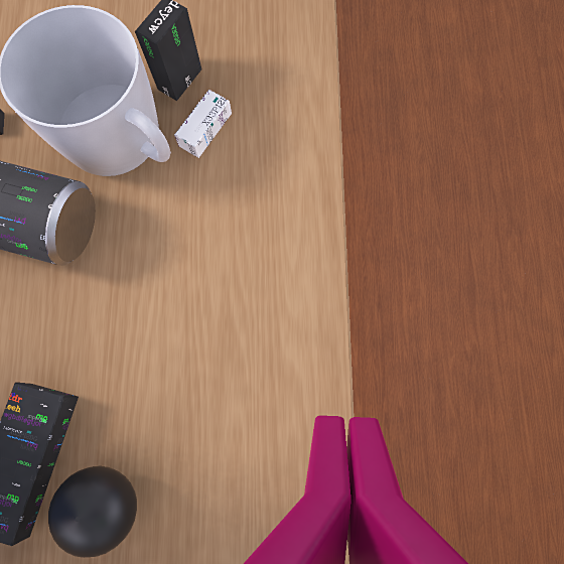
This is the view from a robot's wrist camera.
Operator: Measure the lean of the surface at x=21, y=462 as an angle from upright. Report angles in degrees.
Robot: 90°
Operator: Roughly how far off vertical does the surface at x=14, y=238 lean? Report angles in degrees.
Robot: 37°
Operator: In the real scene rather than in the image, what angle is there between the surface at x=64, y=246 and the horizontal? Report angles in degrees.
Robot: 90°
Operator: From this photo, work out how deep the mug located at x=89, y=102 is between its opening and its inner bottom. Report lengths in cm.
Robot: 8.3 cm
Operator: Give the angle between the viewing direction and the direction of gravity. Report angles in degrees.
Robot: 14°
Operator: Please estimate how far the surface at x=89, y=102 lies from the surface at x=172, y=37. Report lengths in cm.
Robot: 10.2 cm
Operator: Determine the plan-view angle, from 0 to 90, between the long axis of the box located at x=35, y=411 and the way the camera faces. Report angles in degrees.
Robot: 16°
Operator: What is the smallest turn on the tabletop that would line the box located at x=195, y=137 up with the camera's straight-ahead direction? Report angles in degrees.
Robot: 34°
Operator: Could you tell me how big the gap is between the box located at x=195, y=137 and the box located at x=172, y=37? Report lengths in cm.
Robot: 2.7 cm
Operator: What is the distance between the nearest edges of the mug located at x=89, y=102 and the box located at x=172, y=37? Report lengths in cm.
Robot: 0.8 cm
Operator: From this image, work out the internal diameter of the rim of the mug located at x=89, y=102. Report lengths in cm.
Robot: 9.5 cm
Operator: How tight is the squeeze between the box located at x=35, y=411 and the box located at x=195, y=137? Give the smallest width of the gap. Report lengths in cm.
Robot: 21.7 cm
